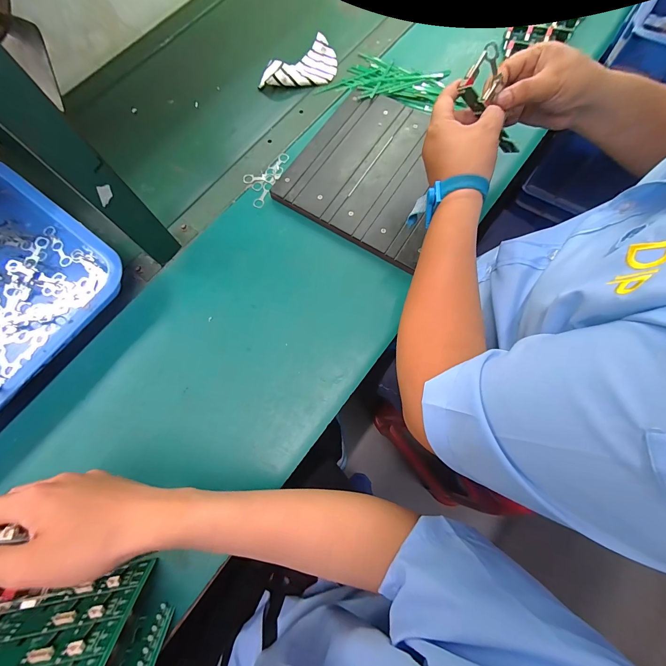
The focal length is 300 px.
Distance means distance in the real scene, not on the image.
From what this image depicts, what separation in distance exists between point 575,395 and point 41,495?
36.7cm

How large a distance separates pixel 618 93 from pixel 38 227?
768mm

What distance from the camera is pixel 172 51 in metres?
0.560

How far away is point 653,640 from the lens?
86.3 cm

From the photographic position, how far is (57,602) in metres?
0.290

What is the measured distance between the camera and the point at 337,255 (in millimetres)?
412

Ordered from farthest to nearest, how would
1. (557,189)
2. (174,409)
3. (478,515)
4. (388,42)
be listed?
(478,515), (557,189), (388,42), (174,409)

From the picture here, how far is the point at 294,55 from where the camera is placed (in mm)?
530

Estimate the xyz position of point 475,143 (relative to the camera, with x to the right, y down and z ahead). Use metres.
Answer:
(0.138, -0.185, 0.291)

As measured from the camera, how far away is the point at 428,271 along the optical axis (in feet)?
0.991

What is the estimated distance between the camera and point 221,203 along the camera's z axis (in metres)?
0.451

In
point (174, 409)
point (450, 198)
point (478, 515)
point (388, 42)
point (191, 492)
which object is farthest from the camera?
point (478, 515)

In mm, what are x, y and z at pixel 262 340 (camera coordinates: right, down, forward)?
(-92, 10, 393)

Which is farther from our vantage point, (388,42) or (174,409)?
(388,42)

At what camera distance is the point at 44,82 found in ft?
1.127

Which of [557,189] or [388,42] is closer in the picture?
[388,42]

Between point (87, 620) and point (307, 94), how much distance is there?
0.726m

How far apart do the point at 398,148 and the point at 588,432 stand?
17.46 inches

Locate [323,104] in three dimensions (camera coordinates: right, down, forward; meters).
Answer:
(-0.015, -0.379, 0.498)

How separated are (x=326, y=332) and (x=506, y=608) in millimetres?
293

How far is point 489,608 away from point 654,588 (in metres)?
1.185

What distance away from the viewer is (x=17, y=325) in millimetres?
398

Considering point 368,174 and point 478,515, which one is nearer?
point 368,174
